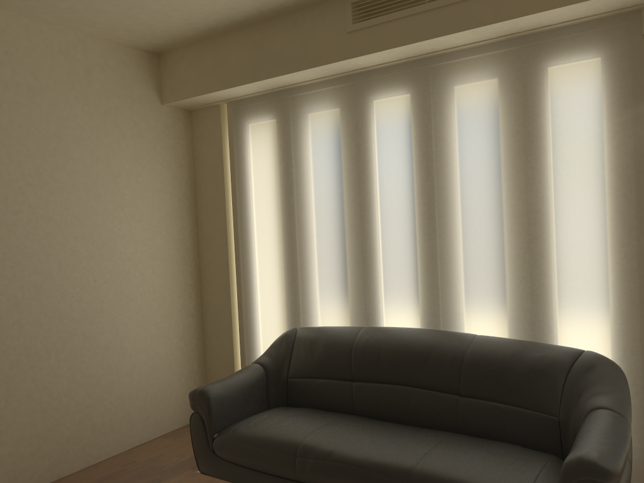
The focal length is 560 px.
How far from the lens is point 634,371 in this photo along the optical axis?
2920 mm

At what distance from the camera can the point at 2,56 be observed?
344cm

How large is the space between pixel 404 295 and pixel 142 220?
208 cm

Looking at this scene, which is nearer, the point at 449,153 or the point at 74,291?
the point at 449,153

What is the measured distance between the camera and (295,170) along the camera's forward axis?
4.08m

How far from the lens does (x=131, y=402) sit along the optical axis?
4.14 m

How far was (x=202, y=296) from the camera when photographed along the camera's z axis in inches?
186

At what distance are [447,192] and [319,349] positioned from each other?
4.20ft

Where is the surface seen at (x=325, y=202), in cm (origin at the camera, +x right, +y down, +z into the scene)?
(2, -27, 395)

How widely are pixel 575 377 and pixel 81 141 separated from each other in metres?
3.41

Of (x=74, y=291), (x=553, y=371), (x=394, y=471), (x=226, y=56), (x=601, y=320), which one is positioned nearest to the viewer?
(x=394, y=471)

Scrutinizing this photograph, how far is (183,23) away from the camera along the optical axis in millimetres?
3804

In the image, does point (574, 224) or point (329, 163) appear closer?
point (574, 224)

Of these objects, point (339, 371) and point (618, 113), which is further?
point (339, 371)

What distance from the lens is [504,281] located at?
327cm

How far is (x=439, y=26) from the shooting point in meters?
3.12

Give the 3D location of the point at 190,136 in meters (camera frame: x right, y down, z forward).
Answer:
(-1.10, -0.89, 4.69)

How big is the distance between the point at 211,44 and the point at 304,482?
10.0 ft

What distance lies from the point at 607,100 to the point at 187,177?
10.3 ft

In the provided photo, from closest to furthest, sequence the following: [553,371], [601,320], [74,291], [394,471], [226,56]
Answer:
[394,471], [553,371], [601,320], [74,291], [226,56]

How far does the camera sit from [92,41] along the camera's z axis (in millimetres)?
3950

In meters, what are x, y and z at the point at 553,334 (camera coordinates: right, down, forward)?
(1.30, 0.53, 3.14)

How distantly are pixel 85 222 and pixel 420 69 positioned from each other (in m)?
2.48
